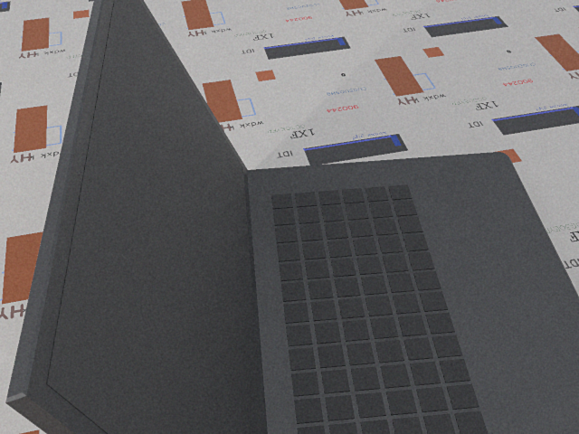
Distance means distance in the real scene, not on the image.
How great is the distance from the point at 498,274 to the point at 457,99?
0.774ft

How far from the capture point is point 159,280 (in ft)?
1.178

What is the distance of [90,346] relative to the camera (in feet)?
0.907

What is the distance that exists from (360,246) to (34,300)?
31.4 cm

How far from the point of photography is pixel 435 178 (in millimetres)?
596

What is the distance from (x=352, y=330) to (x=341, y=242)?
0.082 meters

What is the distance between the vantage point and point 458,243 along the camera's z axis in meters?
0.542

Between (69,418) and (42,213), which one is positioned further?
(42,213)

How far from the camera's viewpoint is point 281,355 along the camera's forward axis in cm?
47.1

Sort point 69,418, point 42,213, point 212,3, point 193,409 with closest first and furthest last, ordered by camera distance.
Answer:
1. point 69,418
2. point 193,409
3. point 42,213
4. point 212,3

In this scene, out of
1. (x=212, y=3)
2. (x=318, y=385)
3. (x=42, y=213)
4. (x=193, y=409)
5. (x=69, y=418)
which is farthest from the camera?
(x=212, y=3)

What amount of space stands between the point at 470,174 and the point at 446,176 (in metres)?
0.020

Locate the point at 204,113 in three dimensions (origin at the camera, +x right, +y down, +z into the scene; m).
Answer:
(-0.064, -0.077, 0.542)

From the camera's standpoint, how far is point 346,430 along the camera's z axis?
43.0 cm

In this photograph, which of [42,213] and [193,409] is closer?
[193,409]

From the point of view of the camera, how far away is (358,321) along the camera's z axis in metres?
0.489

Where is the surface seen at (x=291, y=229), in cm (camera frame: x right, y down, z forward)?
(0.2, 0.9, 55.4)

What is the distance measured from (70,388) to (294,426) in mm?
207

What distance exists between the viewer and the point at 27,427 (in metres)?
0.450

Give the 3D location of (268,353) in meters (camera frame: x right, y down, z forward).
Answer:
(-0.014, 0.088, 0.473)

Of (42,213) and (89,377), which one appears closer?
(89,377)

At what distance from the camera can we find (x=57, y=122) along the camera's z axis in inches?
26.86

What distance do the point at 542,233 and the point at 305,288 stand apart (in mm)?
186
